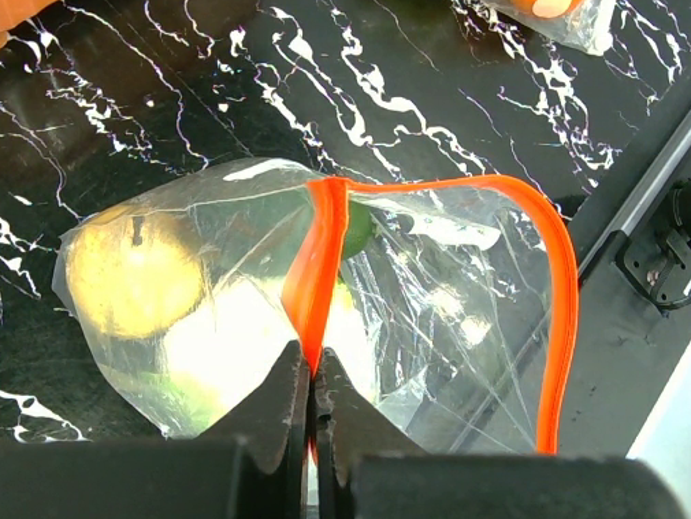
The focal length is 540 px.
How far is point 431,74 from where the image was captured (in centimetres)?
44.5

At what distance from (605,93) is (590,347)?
24.1cm

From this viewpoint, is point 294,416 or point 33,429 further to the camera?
point 33,429

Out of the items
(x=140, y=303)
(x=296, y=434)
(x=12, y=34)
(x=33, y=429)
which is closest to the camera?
(x=296, y=434)

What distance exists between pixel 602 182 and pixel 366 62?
9.52 inches

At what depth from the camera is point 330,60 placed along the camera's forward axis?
412 mm

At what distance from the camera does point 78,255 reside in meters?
0.275

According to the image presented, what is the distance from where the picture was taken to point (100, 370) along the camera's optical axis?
0.992 feet

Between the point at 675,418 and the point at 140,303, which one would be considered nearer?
the point at 140,303

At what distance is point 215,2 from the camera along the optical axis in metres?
0.386

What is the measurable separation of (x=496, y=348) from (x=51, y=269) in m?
0.318

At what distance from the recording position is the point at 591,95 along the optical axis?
508 millimetres

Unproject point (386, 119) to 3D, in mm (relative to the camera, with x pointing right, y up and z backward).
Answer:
(31, 107, -421)

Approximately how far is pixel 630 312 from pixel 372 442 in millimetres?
458

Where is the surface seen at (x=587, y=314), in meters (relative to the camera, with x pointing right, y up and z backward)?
(0.203, -0.046, -0.453)

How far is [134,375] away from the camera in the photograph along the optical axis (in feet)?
0.930

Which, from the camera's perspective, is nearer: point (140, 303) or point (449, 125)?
point (140, 303)

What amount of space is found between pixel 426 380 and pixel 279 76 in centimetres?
24.5

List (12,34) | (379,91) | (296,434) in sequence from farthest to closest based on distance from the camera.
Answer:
1. (379,91)
2. (12,34)
3. (296,434)

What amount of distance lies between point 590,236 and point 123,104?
39.0cm

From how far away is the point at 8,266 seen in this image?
305 millimetres

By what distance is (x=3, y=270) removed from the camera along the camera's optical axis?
0.995ft

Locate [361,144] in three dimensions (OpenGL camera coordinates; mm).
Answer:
(12, 86, -408)
